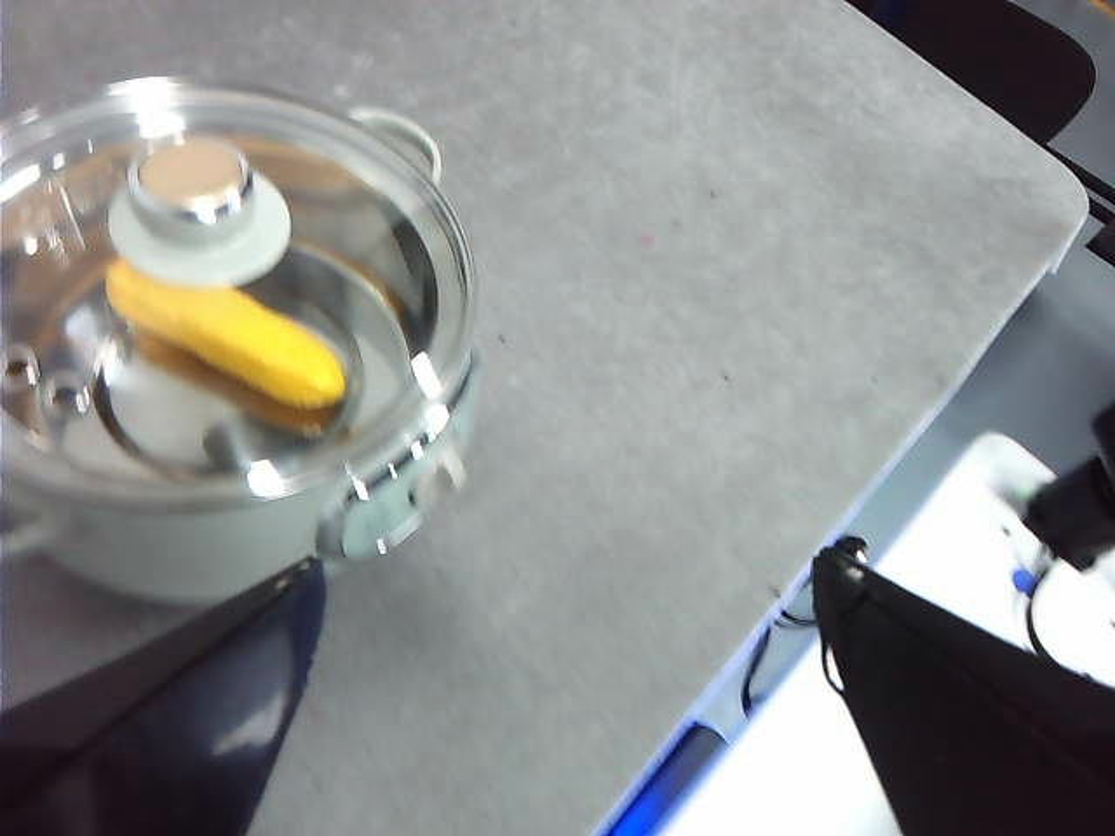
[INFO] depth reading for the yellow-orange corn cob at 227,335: 0.407m
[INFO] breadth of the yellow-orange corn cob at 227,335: 0.043m
